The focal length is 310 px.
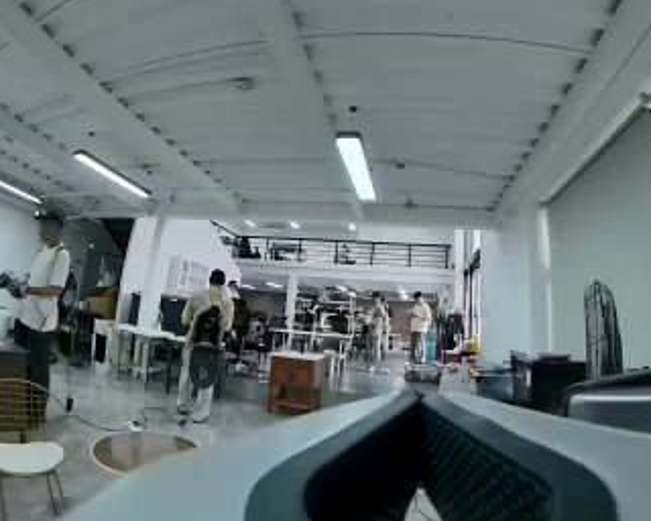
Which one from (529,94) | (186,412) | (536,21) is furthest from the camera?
(186,412)

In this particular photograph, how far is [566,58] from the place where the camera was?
50.80 inches

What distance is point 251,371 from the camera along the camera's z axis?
484.3 cm

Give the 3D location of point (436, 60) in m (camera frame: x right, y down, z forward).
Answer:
(0.653, -1.308, 1.664)

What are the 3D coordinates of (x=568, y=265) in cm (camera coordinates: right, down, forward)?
(209.3, 7.1, 213.4)

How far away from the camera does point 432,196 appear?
12.141 ft

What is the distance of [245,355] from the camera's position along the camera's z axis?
5055 mm

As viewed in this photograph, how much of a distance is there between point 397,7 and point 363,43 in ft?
1.156

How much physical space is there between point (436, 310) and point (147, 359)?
4.641 m

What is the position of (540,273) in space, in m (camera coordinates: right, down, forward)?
(2.093, 0.158, 2.546)

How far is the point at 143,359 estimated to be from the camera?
4.439 m

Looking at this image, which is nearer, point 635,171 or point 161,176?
point 635,171

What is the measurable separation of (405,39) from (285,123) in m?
1.375

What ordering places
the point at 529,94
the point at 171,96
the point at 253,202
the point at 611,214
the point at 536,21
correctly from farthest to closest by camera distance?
the point at 253,202 > the point at 171,96 > the point at 529,94 > the point at 611,214 > the point at 536,21

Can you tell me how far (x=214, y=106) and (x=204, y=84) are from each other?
29.4 centimetres

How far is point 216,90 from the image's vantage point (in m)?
2.333

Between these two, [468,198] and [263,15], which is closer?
[263,15]

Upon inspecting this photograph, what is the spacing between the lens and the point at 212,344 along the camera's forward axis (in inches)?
132.40

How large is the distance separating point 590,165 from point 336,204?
3.237 metres

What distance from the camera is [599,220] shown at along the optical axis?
165.4 centimetres

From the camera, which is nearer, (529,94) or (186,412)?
(529,94)

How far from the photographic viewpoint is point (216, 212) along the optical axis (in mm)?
4828

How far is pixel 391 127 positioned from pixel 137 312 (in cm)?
516.1
